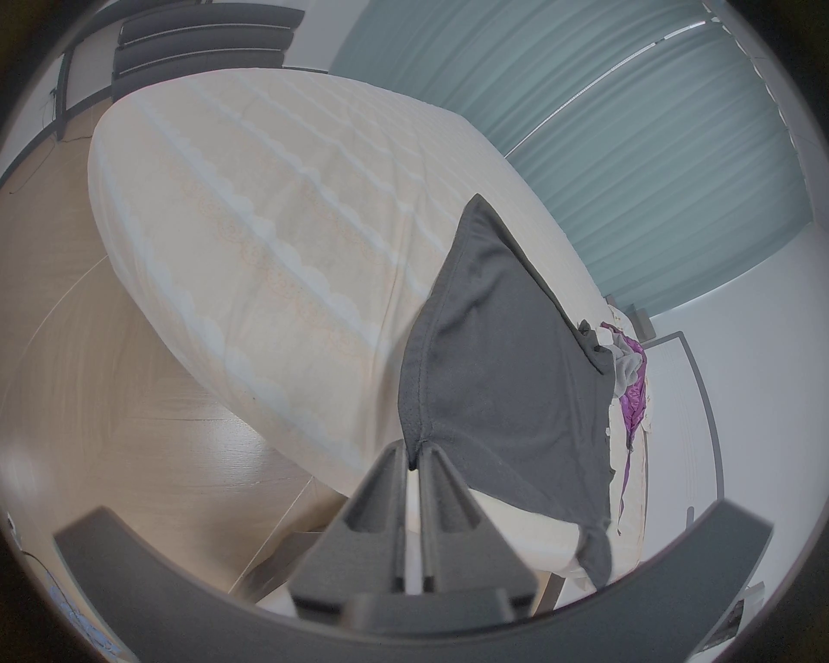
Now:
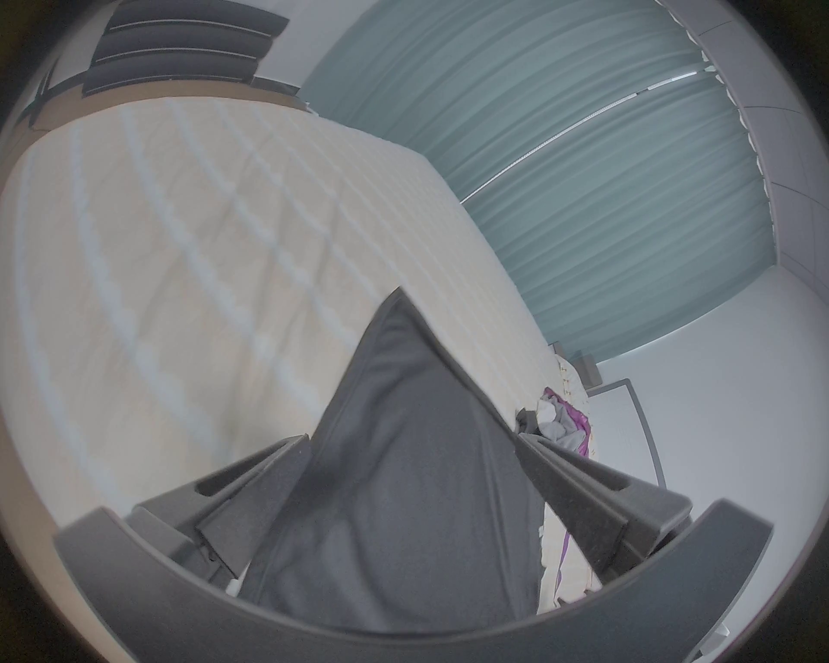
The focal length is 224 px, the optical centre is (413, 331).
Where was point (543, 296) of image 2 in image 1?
[593, 246]
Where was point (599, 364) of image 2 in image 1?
[652, 318]
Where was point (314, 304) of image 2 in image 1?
[426, 193]
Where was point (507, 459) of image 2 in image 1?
[575, 354]
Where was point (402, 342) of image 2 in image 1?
[487, 231]
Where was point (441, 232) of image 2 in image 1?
[494, 174]
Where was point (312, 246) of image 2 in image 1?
[413, 162]
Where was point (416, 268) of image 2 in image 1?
[483, 192]
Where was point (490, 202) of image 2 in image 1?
[531, 155]
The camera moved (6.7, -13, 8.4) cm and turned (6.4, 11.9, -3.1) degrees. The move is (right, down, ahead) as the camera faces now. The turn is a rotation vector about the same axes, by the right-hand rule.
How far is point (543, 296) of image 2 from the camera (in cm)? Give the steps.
Same point in image 1: (593, 246)
Lens distortion: too large to triangulate
Depth ≈ 151.8 cm
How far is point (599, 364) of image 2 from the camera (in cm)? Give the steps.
Same point in image 1: (652, 318)
Lens distortion: too large to triangulate
Depth ≈ 157.7 cm
